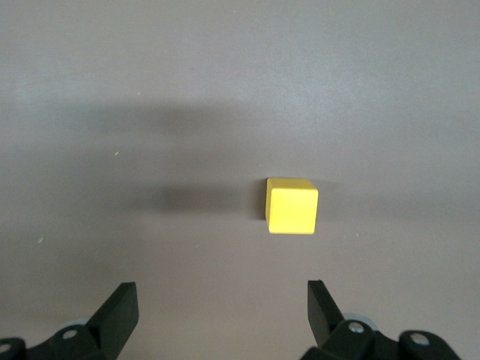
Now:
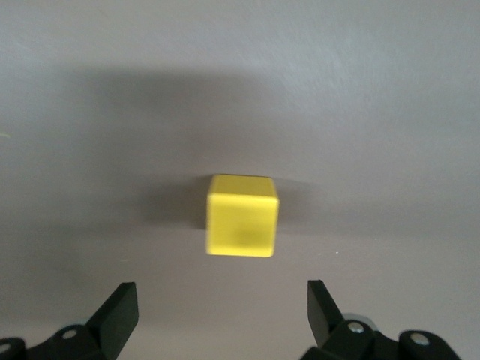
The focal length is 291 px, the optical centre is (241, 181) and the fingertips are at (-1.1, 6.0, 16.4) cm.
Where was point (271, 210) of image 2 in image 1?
[315, 198]
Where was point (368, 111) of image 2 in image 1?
[376, 129]
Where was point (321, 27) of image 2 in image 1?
[341, 75]
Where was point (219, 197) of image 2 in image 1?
[277, 190]
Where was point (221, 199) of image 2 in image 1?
[278, 191]
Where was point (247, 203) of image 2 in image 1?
[297, 194]
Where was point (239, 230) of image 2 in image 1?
[291, 213]
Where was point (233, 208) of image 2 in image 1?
[287, 197]
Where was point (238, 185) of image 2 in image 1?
[288, 183]
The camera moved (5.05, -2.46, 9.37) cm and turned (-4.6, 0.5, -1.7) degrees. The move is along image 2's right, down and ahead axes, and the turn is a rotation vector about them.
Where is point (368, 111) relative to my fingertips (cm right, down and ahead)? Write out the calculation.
In image 1: (376, 129)
Lens distortion: small
Corrected for the turn = (376, 129) rotated by (4.6, -0.5, 1.7) degrees = (377, 109)
Shift in x = 377 - 368 = 9 px, too small to triangulate
Depth by eye ~ 23.1 cm
Right of the camera = (x - centre x) * depth / focal length = (368 - 241) * 23.1 / 291 = 10.1 cm
Down from the camera = (y - centre y) * depth / focal length = (111 - 181) * 23.1 / 291 = -5.6 cm
Offset = (right, down, depth) - fingertips = (10.1, -5.6, 23.1) - (-1.1, 6.0, 16.4) = (11.2, -11.6, 6.7) cm
Is that point where the fingertips would close? no
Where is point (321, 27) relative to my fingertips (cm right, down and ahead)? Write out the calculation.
In image 1: (341, 75)
Lens distortion: small
Corrected for the turn = (341, 75) rotated by (4.6, -0.5, 1.7) degrees = (345, 51)
Shift in x = 345 - 321 = 24 px
Pixels from centre = 345 - 241 = 104 px
Depth = (focal length * move right - pixels from centre * move ahead) / shift = (291 * 5.05 - 104 * 9.37) / 24 = (1469.55 - 974.48) / 24 = 495.07 / 24 = 20.6 cm
Right of the camera = (x - centre x) * depth / focal length = (321 - 241) * 20.6 / 291 = 5.7 cm
Down from the camera = (y - centre y) * depth / focal length = (27 - 181) * 20.6 / 291 = -10.9 cm
Offset = (right, down, depth) - fingertips = (5.7, -10.9, 20.6) - (-1.1, 6.0, 16.4) = (6.8, -16.9, 4.2) cm
Is that point where the fingertips would close? no
